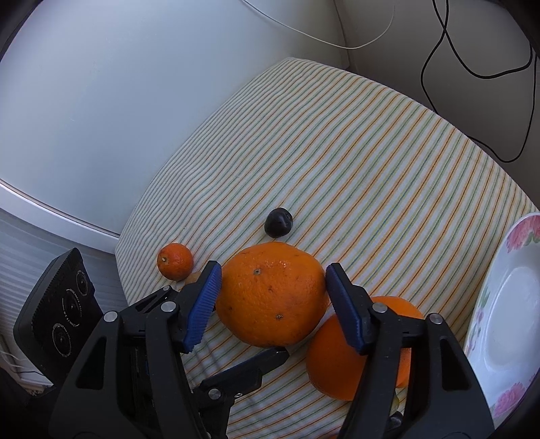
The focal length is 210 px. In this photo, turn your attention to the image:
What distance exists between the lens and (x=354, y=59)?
34.6cm

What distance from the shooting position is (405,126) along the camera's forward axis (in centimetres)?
15.6

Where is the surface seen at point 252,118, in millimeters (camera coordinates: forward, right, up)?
(237, -23, 118)

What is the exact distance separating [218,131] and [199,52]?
12.2cm

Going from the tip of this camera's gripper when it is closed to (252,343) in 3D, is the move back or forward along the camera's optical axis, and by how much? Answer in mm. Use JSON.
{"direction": "back", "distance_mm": 26}

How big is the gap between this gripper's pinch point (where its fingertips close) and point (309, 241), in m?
0.046

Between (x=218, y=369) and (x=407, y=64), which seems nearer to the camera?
(x=218, y=369)

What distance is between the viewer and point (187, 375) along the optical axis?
0.494 ft

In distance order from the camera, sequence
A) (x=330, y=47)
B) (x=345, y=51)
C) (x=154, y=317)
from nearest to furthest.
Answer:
(x=154, y=317) < (x=330, y=47) < (x=345, y=51)

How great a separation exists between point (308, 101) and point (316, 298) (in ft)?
0.684

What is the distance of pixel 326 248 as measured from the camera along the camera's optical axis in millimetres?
154

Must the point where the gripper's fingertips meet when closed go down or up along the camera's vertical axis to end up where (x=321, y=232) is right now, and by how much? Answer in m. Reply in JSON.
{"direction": "up", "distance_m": 0.022}

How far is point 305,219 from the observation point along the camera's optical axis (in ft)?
0.555

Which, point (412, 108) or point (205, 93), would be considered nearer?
point (412, 108)

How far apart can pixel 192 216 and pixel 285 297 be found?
0.506 ft

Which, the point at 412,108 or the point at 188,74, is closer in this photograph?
the point at 412,108

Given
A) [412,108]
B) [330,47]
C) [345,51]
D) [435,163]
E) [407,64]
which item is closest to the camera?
[435,163]

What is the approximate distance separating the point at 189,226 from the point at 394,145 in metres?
0.222

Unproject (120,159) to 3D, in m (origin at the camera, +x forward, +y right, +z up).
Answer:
(0.233, -0.218, 0.078)

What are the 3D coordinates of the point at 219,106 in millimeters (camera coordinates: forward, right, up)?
(278, -79, 162)

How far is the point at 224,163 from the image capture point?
0.757 ft

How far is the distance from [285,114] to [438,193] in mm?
179

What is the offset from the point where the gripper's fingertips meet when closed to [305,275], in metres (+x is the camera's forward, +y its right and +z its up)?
(-0.020, 0.018, 0.003)

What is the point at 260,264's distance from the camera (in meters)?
0.113

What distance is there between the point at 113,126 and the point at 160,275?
204mm

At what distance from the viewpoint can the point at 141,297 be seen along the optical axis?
215 millimetres

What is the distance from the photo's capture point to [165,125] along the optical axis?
0.250 metres
